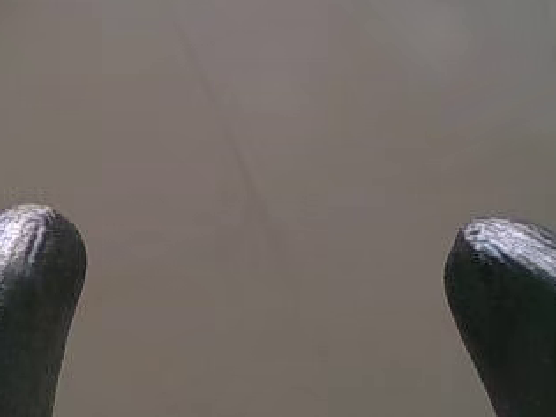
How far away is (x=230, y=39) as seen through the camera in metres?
0.390

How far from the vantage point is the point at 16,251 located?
8.3 cm

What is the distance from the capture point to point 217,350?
0.483 metres

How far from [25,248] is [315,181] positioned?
0.357 meters

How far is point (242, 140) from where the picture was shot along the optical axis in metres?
0.419

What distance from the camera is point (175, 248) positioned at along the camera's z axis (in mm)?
445

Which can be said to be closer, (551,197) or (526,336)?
(526,336)

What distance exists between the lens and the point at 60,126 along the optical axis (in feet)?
1.306

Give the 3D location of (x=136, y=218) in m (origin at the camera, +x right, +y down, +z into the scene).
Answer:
(-0.086, 0.006, 0.432)

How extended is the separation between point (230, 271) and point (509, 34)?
21.7cm

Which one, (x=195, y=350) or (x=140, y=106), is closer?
(x=140, y=106)

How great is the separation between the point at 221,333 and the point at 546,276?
0.407 m

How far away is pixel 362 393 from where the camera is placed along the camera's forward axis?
1.683 ft

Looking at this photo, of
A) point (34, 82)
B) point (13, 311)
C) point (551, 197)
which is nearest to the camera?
point (13, 311)

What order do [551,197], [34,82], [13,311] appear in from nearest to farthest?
[13,311] → [34,82] → [551,197]

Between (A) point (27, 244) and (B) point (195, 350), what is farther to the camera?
(B) point (195, 350)

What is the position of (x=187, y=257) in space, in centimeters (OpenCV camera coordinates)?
(-5.7, 3.0, 44.9)

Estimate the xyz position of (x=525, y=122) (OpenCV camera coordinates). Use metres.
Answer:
(0.146, -0.051, 0.437)

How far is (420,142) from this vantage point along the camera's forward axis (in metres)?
0.434

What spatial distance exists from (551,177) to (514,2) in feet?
0.375

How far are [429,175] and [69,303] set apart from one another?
0.371 meters

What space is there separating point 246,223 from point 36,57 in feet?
0.520

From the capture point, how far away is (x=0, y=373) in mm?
68
